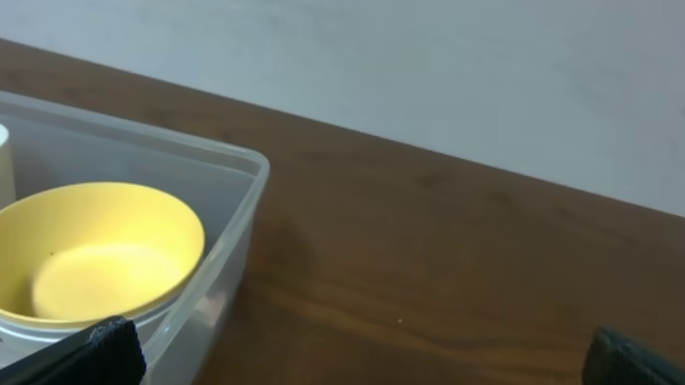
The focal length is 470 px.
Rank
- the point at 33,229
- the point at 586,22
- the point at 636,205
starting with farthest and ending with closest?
1. the point at 636,205
2. the point at 586,22
3. the point at 33,229

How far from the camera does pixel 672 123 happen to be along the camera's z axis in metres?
0.521

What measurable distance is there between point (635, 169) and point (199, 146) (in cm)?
51.5

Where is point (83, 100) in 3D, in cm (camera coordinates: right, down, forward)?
(-30.1, -10.7, 54.8)

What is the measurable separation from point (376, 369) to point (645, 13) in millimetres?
462

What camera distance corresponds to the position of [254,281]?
0.348 metres

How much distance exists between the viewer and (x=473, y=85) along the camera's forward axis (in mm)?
552

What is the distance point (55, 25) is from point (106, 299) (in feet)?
1.766

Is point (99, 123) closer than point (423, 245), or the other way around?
point (99, 123)

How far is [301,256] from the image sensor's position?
38.2 centimetres

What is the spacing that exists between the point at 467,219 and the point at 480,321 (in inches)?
5.61

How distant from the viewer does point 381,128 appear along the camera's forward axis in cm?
60.6

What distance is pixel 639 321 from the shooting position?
38.7 centimetres

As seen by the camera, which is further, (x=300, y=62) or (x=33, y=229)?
(x=300, y=62)

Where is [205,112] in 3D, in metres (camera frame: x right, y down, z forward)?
(-0.169, -0.099, 0.580)

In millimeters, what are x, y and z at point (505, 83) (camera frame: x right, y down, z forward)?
(193, -129, 543)

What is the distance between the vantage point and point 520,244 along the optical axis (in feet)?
1.496

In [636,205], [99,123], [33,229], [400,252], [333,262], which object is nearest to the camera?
[33,229]

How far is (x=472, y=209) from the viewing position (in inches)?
19.45

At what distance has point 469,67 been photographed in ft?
1.783

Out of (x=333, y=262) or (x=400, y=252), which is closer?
(x=333, y=262)

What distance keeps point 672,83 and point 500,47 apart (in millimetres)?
193

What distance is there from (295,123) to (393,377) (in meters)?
0.378
